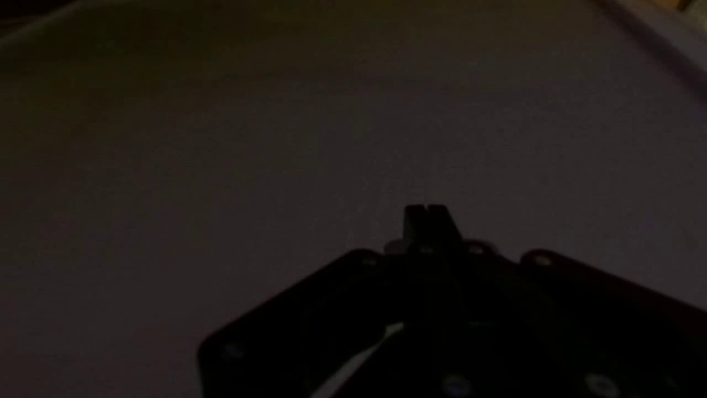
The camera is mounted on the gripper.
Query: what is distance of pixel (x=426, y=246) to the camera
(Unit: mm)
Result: 131 mm.
